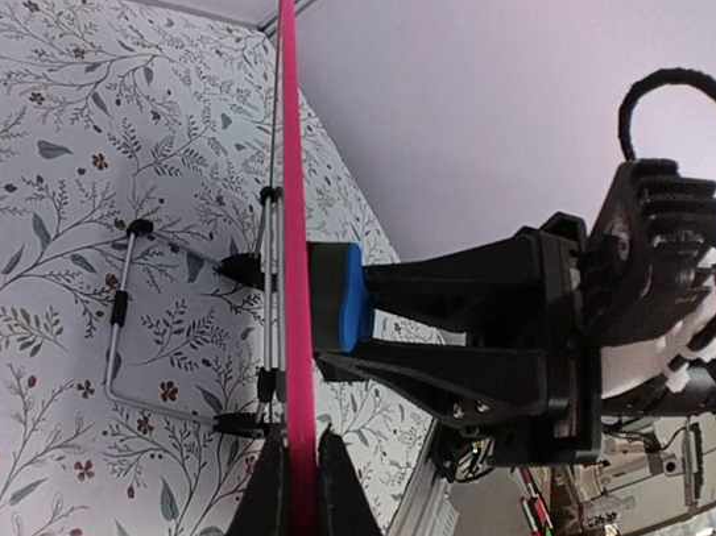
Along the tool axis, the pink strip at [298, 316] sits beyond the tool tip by 2.8 centimetres.
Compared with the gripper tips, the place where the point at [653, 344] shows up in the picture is higher.
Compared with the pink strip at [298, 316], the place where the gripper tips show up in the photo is lower.
